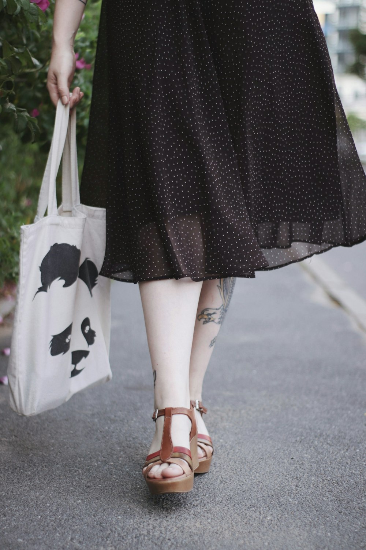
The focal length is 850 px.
Query: For a two-finger grasp, how wide is the tan wedge sandal seen at (173, 455)? [m] Digits only.
Result: 0.09
Query: For this image, determine the depth of the tan wedge sandal seen at (173, 455). [m] Digits only.
Result: 1.62
Query: How long is the canvas tote bag physically? [m] Digits only.
Result: 0.62
